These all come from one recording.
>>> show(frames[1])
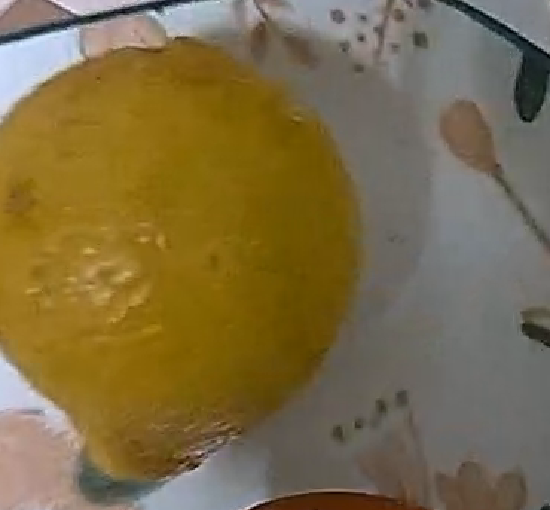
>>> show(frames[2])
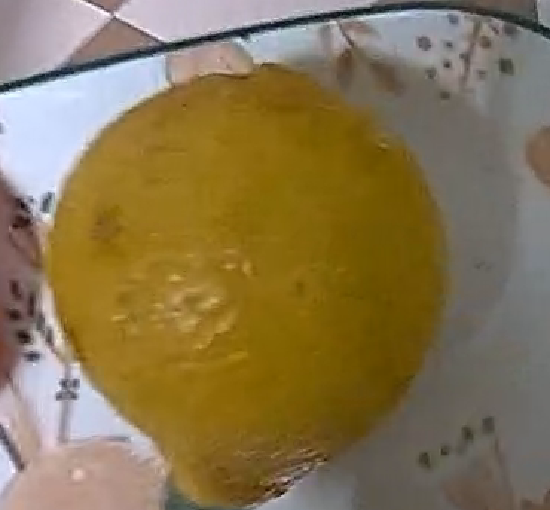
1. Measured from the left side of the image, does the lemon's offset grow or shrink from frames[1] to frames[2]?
grow
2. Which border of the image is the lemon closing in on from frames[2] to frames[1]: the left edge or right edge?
left edge
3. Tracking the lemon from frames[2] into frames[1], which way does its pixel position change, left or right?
left
